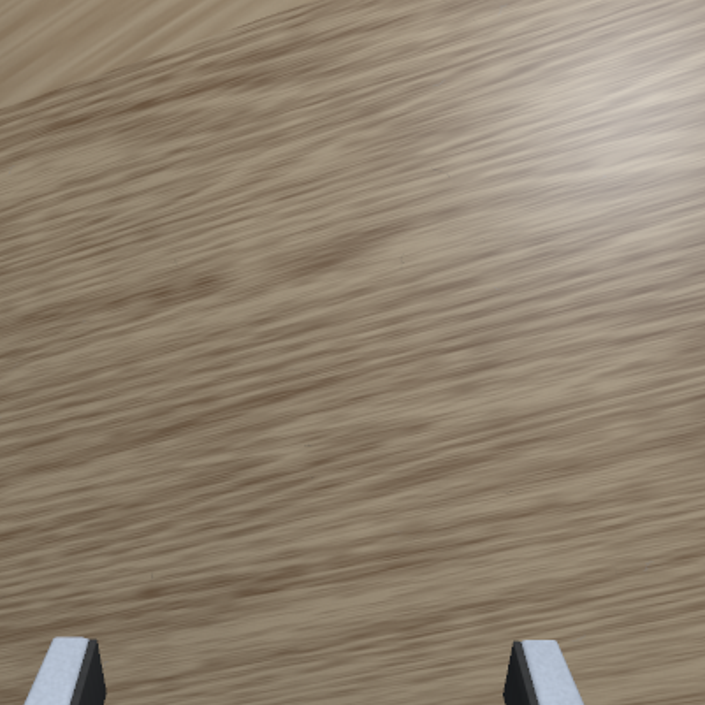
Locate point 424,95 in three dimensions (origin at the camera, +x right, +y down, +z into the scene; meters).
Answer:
(0.020, -0.071, 0.231)

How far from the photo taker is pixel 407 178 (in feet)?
0.755

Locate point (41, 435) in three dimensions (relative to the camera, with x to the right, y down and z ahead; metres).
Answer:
(-0.094, 0.025, 0.242)

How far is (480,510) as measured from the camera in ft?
0.717

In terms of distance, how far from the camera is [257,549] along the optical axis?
228mm

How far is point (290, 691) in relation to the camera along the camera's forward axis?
0.730 feet

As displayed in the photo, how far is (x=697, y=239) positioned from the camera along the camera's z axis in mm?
216

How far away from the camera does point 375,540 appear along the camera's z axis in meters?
0.222

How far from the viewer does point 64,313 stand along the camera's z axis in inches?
9.62

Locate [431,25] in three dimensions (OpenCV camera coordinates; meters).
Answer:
(0.022, -0.091, 0.233)

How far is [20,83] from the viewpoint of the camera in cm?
25.6

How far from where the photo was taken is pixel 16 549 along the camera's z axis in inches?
9.46
